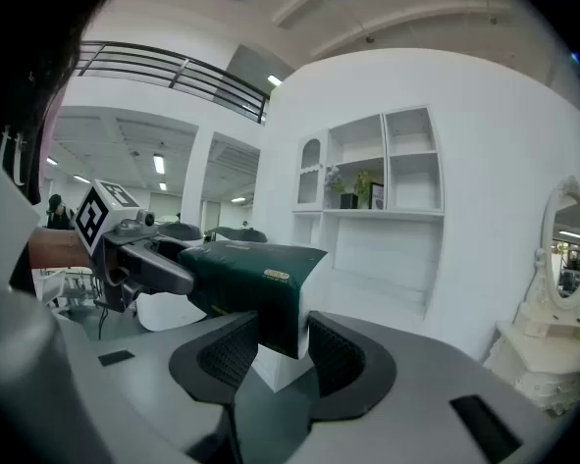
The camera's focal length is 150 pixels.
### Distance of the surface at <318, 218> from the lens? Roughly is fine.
Approximately 1.2 m

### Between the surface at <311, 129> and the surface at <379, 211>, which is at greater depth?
The surface at <311, 129>

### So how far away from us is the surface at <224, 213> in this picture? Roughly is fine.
Approximately 5.0 m

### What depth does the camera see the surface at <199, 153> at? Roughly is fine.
Approximately 1.6 m

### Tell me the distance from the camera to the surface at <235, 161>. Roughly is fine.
Approximately 3.0 m

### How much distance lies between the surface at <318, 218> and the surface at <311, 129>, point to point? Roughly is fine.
Approximately 1.0 m

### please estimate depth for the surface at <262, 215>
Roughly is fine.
Approximately 2.0 m

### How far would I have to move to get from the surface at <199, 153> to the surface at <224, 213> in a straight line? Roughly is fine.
Approximately 3.6 m

